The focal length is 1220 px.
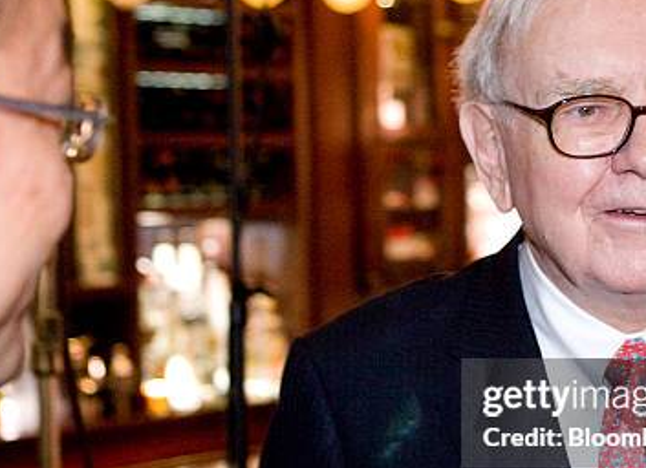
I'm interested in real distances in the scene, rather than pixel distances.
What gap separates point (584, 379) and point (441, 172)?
17.3 feet

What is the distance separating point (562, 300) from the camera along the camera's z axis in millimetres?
1560

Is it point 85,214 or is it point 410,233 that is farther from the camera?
point 410,233

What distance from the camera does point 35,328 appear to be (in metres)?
2.71

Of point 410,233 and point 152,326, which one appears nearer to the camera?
point 152,326

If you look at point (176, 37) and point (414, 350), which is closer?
point (414, 350)

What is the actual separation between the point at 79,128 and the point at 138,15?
4661 mm

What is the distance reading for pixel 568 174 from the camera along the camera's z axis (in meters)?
1.47

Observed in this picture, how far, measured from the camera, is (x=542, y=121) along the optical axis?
1483 mm

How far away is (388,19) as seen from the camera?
6.67 metres

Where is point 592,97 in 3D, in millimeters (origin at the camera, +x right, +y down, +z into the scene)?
(319, -162, 1449)

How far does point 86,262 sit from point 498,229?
2.53 m

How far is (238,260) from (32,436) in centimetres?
264

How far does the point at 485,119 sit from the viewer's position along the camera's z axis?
64.0 inches

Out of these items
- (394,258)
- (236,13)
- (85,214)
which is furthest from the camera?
(394,258)

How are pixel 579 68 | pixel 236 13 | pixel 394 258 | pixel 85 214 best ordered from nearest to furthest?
pixel 579 68 → pixel 236 13 → pixel 85 214 → pixel 394 258

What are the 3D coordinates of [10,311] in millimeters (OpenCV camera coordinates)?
(-244, 61, 961)

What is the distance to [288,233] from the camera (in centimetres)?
611

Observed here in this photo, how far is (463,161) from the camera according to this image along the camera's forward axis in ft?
22.5

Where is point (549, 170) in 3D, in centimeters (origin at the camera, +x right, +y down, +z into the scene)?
(28, -8, 149)

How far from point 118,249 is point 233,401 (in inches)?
121

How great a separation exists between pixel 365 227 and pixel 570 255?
15.6 ft

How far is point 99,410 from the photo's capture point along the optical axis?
5.16 meters
